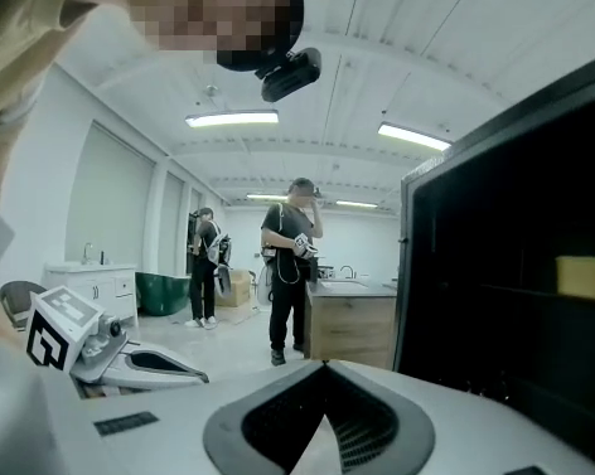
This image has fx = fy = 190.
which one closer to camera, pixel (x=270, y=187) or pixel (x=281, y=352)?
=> Pixel (x=281, y=352)
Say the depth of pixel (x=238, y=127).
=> 3.13 metres
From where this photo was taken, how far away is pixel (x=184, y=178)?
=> 4.54 metres
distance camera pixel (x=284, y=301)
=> 1.63 metres
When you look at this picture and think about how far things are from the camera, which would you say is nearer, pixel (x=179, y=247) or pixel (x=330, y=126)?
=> Pixel (x=330, y=126)
